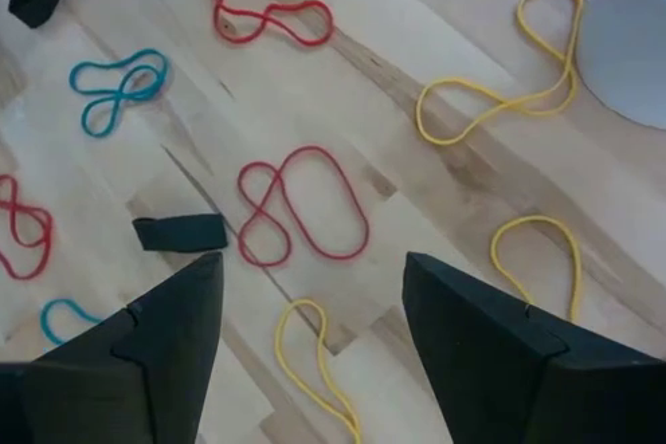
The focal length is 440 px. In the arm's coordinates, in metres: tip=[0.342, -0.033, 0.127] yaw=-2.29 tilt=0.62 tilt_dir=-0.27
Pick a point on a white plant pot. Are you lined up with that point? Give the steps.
White plant pot: at (645, 46)
Going straight down, the gripper lands at: (374, 281)
Error right in the image ≈ 0.120 m
Error up in the image ≈ 0.096 m
Image right, in the arm's axes = (cos(yaw), sin(yaw)) = (cos(-2.29), sin(-2.29)) = (-0.659, -0.752)
Image up, in the arm's axes = (-sin(yaw), cos(yaw)) = (0.752, -0.659)
Move = error right × image right + error up × image up = 0.120 × (-0.659, -0.752) + 0.096 × (0.752, -0.659) = (-0.007, -0.154) m
Goal = tip + move = (0.342, -0.033) + (-0.007, -0.154) = (0.335, -0.187) m
Length of the move = √((-0.007)² + (-0.154)²) = 0.154 m
Lined up (within 0.02 m)? 0.154 ≥ 0.02, so no
